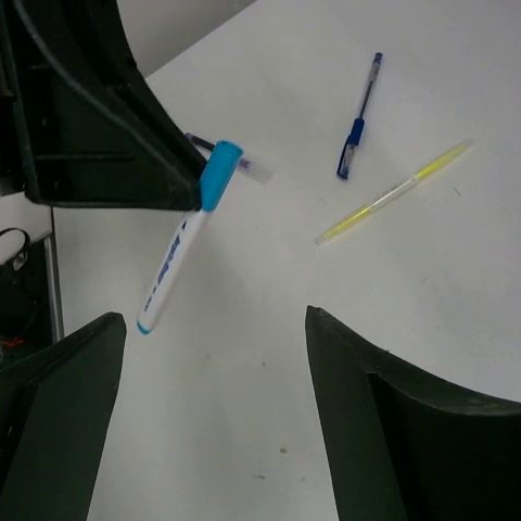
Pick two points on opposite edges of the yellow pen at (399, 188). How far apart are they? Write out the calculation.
True span ~ 15.7 cm
Opposite edges: (316, 243), (472, 142)
Apparent span = sqrt((472 - 316)**2 + (243 - 142)**2) = 186 px
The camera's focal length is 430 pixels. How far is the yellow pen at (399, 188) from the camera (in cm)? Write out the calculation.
Depth = focal length * true span / apparent span = 430 * 15.7 / 186 = 36.3 cm
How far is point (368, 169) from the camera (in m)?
0.396
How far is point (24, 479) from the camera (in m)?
0.077
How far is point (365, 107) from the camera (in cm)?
42.1
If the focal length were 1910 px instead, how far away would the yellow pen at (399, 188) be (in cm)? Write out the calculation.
Depth = focal length * true span / apparent span = 1910 * 15.7 / 186 = 161.2 cm
